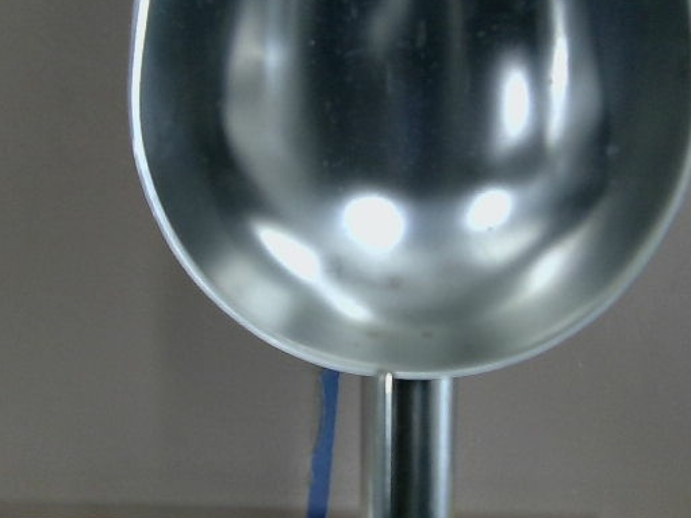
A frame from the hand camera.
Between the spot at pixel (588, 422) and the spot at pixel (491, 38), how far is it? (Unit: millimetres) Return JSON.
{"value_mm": 239}
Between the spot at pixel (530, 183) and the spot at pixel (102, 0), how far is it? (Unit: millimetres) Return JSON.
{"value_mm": 205}
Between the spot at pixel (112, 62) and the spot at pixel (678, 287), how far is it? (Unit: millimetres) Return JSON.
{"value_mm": 278}
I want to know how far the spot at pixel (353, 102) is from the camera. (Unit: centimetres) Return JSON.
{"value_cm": 13.9}
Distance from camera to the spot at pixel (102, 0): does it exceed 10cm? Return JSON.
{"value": true}
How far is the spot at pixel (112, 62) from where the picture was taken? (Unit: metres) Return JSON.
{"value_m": 0.263}
